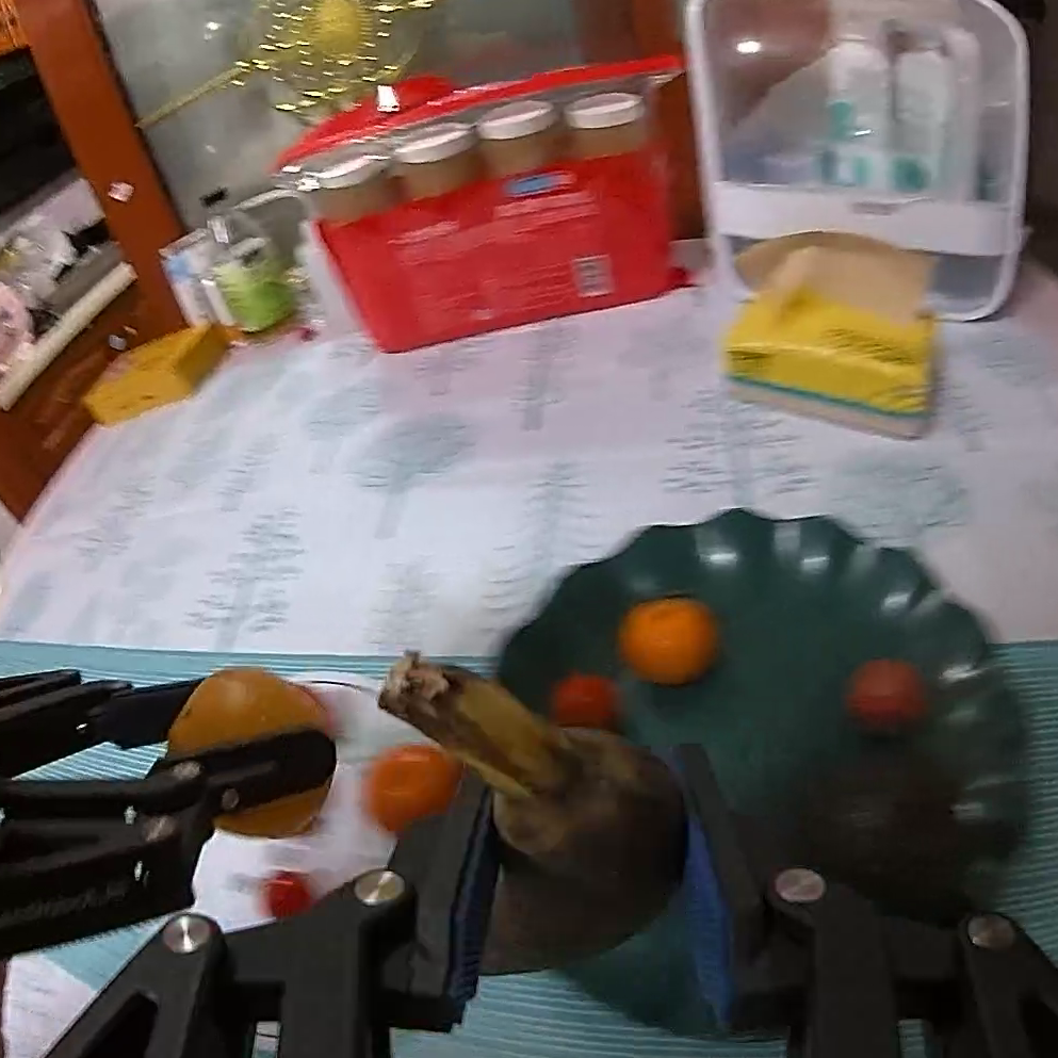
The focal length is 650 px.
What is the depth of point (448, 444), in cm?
44.4
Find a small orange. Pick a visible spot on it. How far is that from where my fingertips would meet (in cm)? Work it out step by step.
Where the fingertips would meet: pixel (590, 771), depth ≈ 12.9 cm
Small orange: pixel (668, 640), depth ≈ 27.2 cm
Ahead = object depth - fingertip depth = 27.2 - 12.9 = 14.3 cm
Right of the fingertips ≈ 3.4 cm
Down from the fingertips ≈ -1.6 cm
Distance = sqrt(ahead^2 + right^2 + down^2) = sqrt(14.3^2 + 3.4^2 + (-1.6)^2) = 14.8 cm
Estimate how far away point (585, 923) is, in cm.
10.4
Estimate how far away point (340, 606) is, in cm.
36.8
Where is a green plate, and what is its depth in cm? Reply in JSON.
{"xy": [810, 602], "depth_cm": 29.8}
